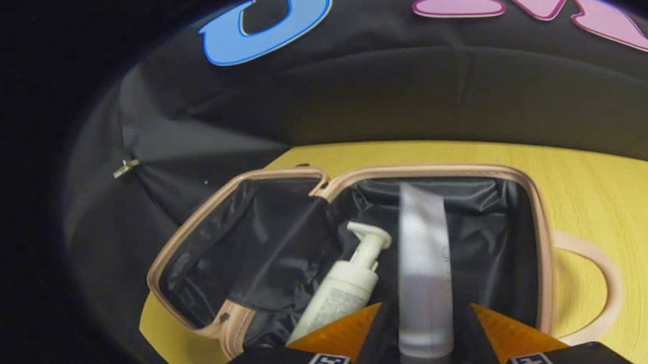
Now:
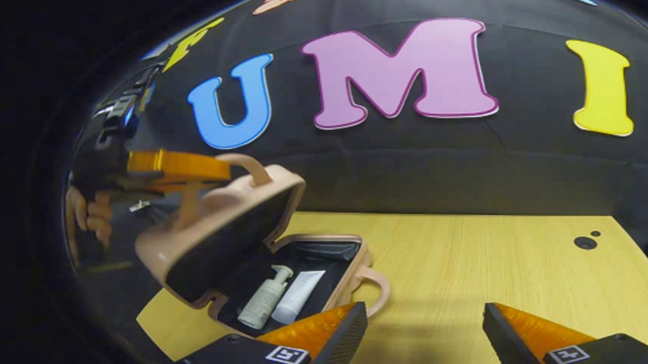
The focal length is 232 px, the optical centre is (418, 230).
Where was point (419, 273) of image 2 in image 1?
[593, 232]
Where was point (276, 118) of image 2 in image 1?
[340, 8]
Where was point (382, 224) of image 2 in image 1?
[500, 154]
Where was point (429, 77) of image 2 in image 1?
out of view
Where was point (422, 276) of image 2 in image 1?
[597, 237]
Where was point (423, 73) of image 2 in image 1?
out of view
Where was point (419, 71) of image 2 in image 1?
out of view
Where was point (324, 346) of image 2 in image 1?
on the gripper
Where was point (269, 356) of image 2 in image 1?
on the gripper
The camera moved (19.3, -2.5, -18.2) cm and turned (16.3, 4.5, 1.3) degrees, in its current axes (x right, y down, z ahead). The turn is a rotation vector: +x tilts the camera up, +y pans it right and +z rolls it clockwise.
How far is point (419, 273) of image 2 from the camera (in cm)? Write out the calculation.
Match in image 1: (593, 232)
Lens distortion: too large to triangulate
Depth ≈ 40.5 cm
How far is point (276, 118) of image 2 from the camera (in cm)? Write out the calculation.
Match in image 1: (340, 8)
Lens distortion: too large to triangulate
Depth ≈ 38.0 cm
